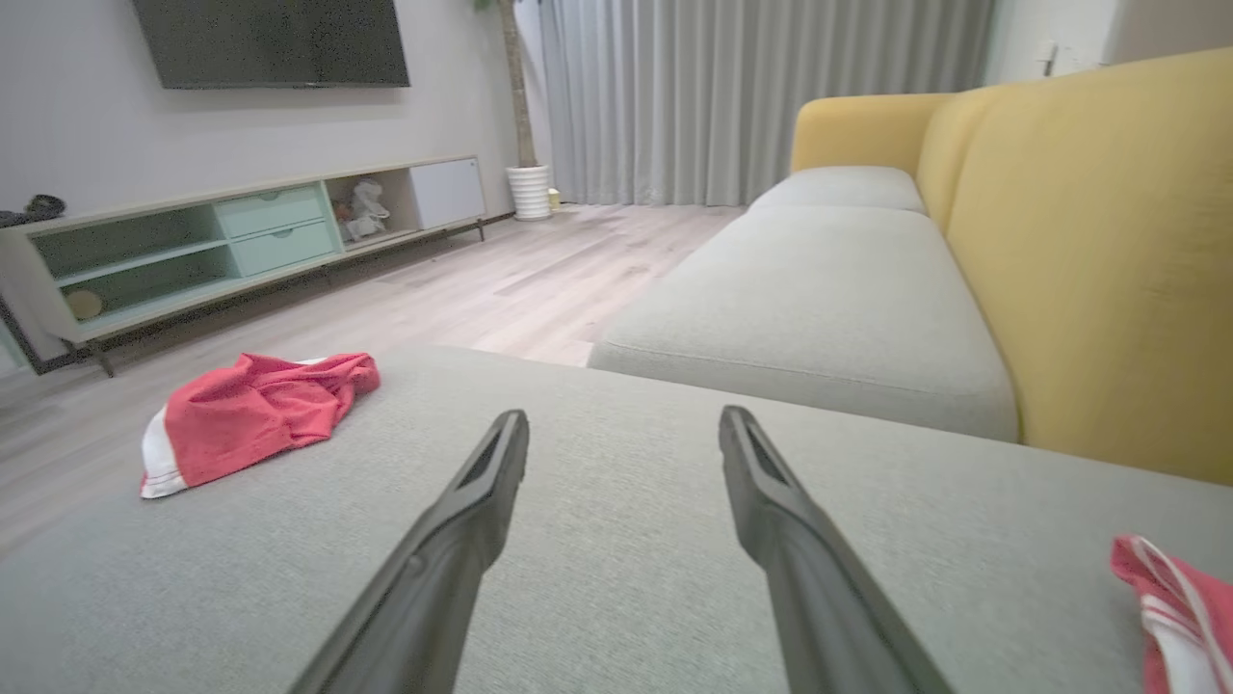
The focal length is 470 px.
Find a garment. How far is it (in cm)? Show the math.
Pixel: (258, 408)
Edge pixels: (235, 365), (268, 456)
Size in pixels = √((268 − 235)² + (456 − 365)²) = 97 px
True size ≈ 8.7 cm
Distance = focal length × true size / size in pixels = 470 × 8.7 / 97 = 42.2 cm
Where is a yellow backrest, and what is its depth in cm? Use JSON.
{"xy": [1089, 237], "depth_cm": 47.5}
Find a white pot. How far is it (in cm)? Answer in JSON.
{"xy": [528, 179], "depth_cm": 343.1}
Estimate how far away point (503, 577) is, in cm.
28.6
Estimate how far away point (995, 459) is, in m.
0.363
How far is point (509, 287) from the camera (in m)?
2.098
